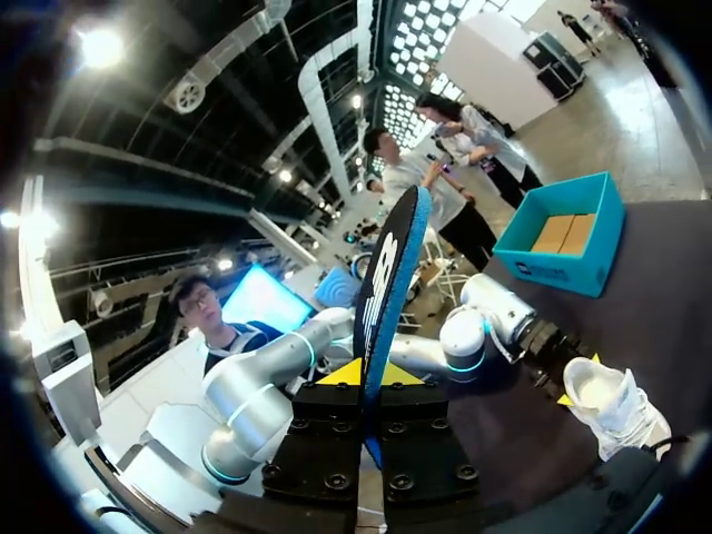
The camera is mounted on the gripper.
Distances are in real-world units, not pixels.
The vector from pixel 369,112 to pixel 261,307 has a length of 6.8 metres.
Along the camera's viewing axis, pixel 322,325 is 0.6 metres out.
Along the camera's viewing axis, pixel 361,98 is 5.3 metres out.
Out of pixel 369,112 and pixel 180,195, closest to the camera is pixel 180,195.
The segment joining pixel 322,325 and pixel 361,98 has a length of 6.9 metres.
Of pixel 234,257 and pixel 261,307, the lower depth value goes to pixel 261,307.
